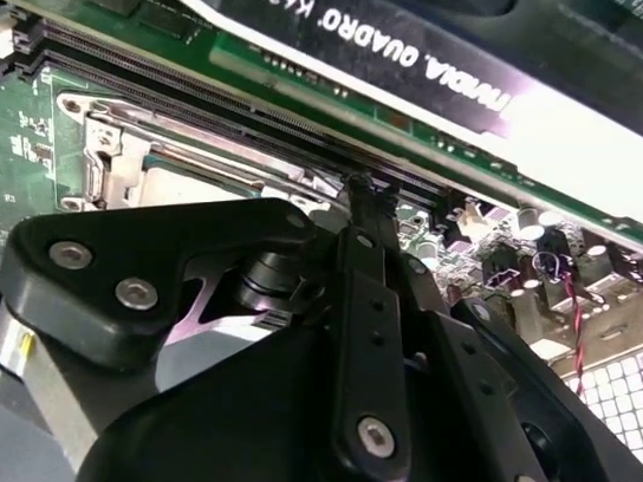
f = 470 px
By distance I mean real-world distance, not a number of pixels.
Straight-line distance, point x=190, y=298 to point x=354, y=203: 61 mm.
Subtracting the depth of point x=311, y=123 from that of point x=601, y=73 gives -46 mm.
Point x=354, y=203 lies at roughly 140 mm from the camera.
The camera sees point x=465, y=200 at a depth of 150 mm.
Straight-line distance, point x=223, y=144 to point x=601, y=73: 119 mm.
